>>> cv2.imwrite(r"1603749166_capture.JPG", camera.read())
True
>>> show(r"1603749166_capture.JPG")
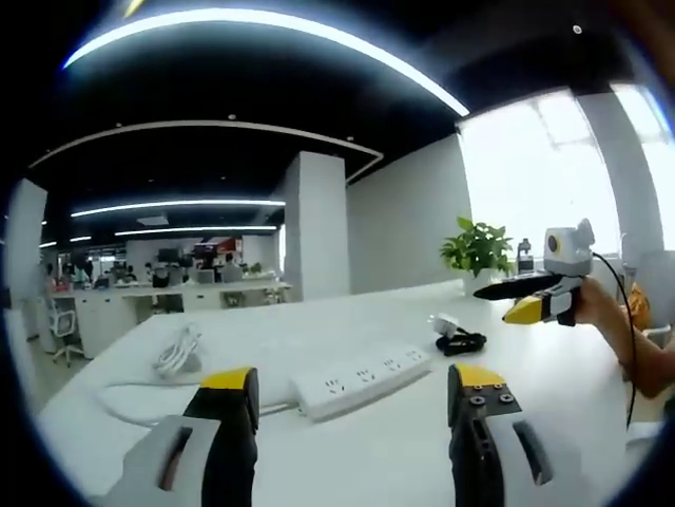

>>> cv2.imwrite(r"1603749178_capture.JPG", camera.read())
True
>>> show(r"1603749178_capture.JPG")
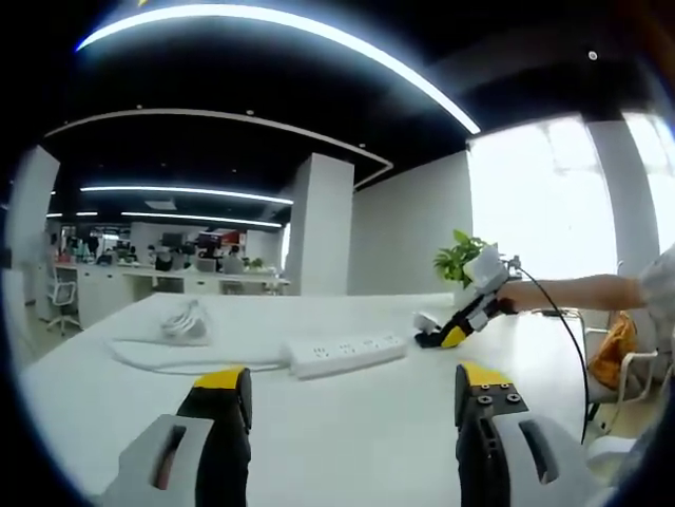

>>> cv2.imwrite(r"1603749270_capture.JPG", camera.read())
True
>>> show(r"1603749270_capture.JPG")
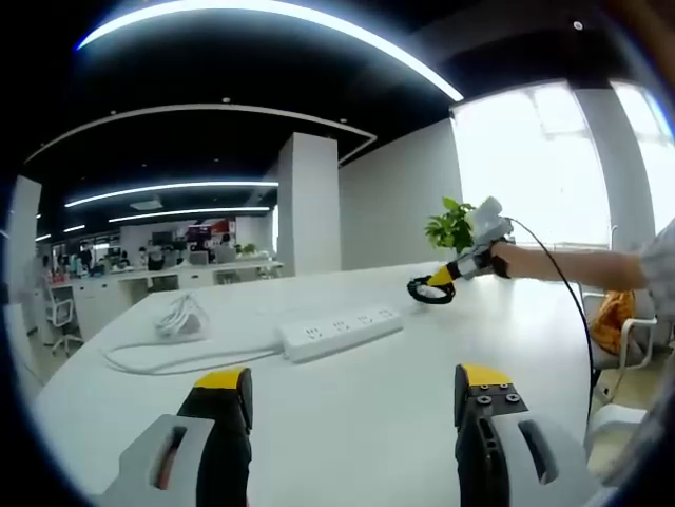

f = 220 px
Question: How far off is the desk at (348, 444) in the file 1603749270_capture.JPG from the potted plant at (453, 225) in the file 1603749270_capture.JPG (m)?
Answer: 1.00

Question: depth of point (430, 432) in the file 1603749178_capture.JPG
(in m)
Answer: 0.15

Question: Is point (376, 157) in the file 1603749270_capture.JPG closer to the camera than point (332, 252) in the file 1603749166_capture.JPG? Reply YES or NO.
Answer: NO

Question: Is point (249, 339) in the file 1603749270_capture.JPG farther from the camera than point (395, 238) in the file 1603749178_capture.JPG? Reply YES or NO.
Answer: NO

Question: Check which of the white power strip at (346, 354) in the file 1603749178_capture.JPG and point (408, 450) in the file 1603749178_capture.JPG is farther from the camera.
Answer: white power strip at (346, 354) in the file 1603749178_capture.JPG

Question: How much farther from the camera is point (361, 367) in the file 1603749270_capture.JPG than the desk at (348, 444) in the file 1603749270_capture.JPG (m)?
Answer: 0.12

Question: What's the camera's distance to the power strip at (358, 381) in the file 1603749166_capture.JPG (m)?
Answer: 0.25

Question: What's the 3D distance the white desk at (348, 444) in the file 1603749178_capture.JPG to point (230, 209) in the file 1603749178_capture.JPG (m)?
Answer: 5.68

